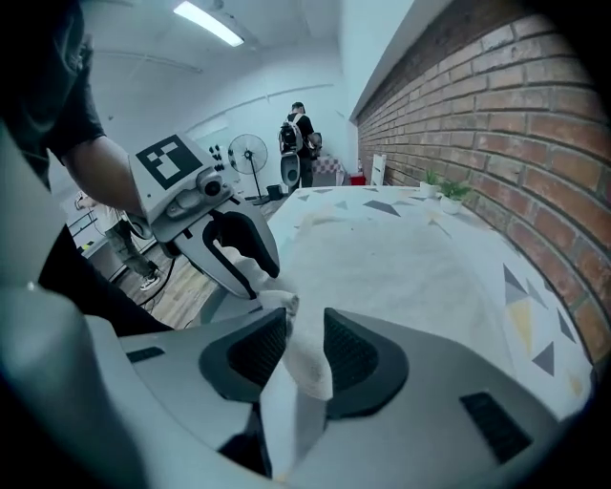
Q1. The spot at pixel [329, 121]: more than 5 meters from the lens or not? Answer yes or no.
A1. No.

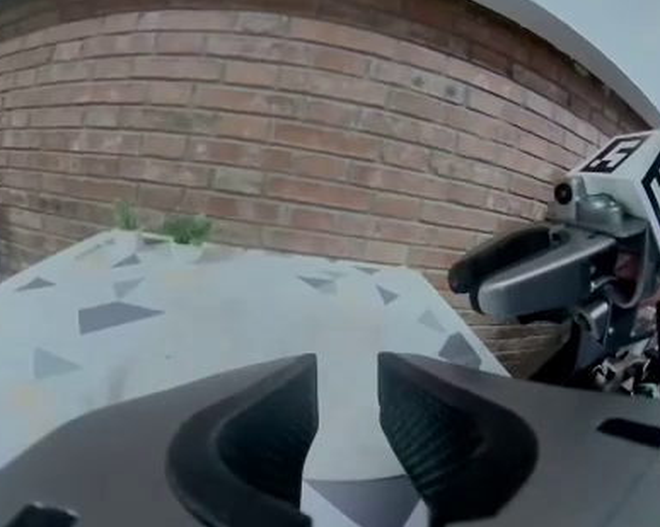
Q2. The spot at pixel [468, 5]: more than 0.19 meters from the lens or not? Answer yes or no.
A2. Yes.

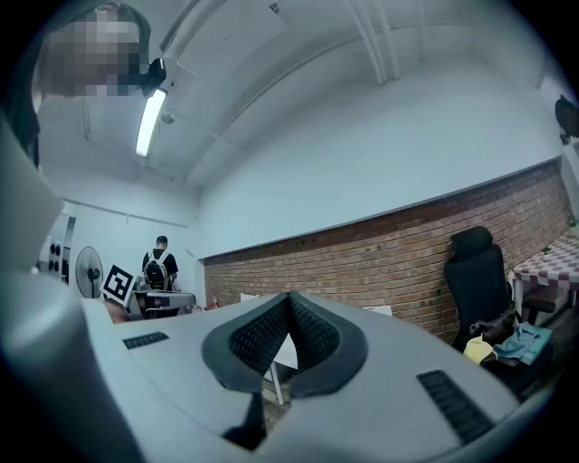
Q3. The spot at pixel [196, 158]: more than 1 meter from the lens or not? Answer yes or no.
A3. Yes.

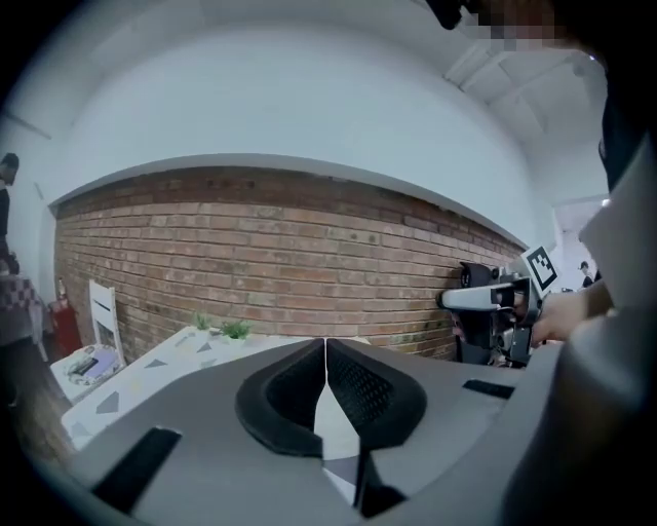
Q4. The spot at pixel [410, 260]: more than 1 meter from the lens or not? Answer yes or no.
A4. No.

